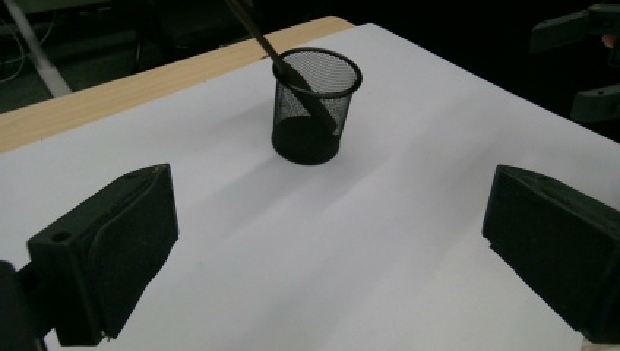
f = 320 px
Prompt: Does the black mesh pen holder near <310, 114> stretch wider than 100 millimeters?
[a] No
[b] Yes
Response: [a] No

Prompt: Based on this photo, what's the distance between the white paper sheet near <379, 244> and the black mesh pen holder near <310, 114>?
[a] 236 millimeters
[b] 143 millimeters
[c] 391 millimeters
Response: [b] 143 millimeters

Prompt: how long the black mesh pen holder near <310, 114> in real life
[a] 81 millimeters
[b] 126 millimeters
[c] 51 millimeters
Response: [b] 126 millimeters

